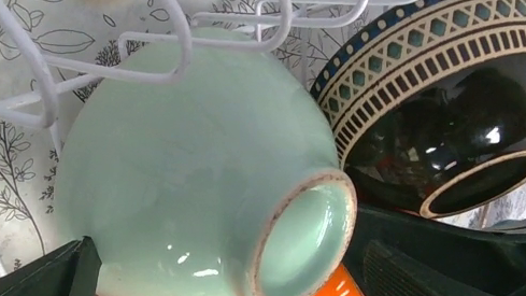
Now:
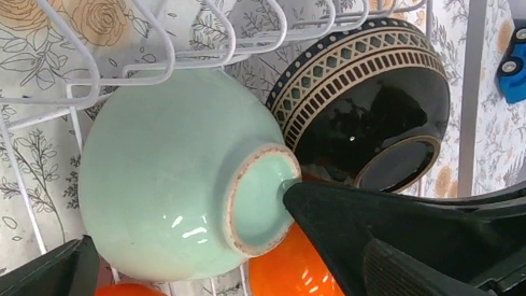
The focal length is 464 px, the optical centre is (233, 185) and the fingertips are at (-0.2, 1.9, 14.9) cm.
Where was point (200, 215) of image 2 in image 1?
[215, 257]
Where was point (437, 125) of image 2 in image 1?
out of view
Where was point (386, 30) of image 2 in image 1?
out of view
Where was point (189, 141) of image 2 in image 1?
[208, 148]
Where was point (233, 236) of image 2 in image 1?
[257, 292]
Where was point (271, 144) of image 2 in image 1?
[324, 169]
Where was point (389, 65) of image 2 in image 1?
[500, 48]
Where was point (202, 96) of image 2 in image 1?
[232, 88]
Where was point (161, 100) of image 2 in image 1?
[172, 90]
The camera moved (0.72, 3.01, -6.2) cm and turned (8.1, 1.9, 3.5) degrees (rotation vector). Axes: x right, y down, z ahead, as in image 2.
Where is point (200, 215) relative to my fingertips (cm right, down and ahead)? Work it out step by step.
In image 1: (215, 257)
Lens distortion: small
Without the rotation = (215, 257) rotated by (-8.1, -1.9, -3.5) degrees = (205, 328)
Shift in y = 328 - 215 = 113 px
Pixels from centre = 328 - 185 = 143 px
Depth = (focal length · move down - pixels from centre · move ahead) / shift = (464 · 3.01 - 143 · (-6.2)) / 113 = (1396.64 - (-886.6)) / 113 = 2283.24 / 113 = 20.2 cm
Right of the camera = (x - centre x) · depth / focal length = (200 - 233) · 20.2 / 464 = -1.4 cm
Down from the camera = (y - centre y) · depth / focal length = (215 - 185) · 20.2 / 464 = 1.3 cm
From the fingertips = (right, down, depth) - fingertips = (-1.4, 1.3, 20.2) - (-0.2, 1.9, 14.9) = (-1.2, -0.6, 5.3) cm
Between the fingers? no
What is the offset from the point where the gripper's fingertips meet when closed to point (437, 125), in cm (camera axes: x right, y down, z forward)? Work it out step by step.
In image 1: out of view, so can't triangulate
Depth by eye ≈ 24.4 cm
Right of the camera = (x - centre x) · depth / focal length = (437 - 233) · 24.4 / 464 = 10.7 cm
Down from the camera = (y - centre y) · depth / focal length = (125 - 185) · 24.4 / 464 = -3.2 cm
From the fingertips = (right, down, depth) - fingertips = (10.7, -3.2, 24.4) - (-0.2, 1.9, 14.9) = (10.9, -5.1, 9.5) cm
Between the fingers? no
